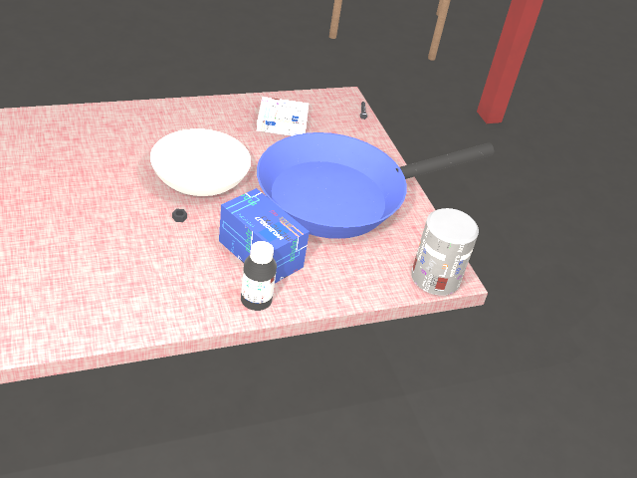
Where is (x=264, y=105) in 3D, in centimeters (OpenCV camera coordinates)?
(-9.7, -23.9, 141.4)

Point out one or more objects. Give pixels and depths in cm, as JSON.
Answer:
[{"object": "bottle", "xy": [259, 277], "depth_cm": 104.1}, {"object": "bowl", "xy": [200, 161], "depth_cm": 130.4}]

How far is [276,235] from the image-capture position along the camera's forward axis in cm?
109.4

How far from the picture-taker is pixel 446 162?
4.291 feet

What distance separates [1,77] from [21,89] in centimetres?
9.4

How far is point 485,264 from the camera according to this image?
215.4cm

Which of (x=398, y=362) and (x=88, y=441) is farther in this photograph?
(x=398, y=362)

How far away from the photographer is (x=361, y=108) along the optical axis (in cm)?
148.4

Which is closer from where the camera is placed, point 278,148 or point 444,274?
point 444,274

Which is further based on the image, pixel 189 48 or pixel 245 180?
pixel 189 48

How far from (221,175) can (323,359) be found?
69.2 centimetres

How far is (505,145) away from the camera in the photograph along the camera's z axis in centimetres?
259.6

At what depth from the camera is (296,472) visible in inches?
63.39

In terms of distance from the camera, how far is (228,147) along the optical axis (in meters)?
1.30

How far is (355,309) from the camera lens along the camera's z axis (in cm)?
111.2

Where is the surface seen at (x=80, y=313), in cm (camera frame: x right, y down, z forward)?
(-31.3, 9.7, 104.1)

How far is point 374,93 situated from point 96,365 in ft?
6.25

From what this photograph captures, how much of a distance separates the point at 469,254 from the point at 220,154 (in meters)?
0.45
